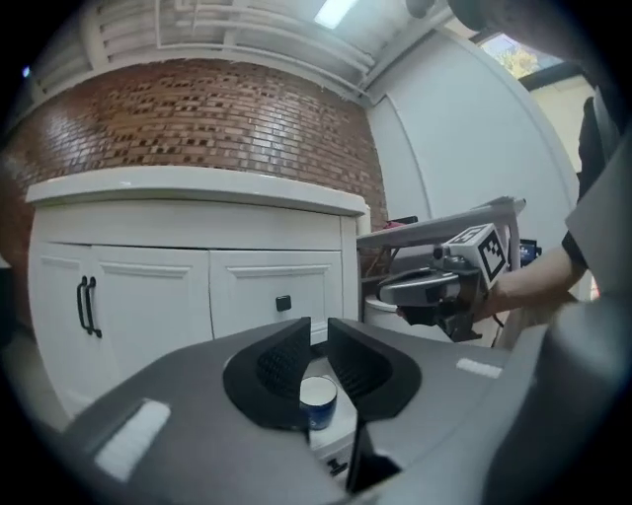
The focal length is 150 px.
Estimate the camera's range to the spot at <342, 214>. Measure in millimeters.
391 millimeters
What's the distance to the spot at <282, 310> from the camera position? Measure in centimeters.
28.7 centimeters
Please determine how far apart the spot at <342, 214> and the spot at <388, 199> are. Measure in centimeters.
137.3 centimeters
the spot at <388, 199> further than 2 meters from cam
no
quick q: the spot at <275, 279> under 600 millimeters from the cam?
yes
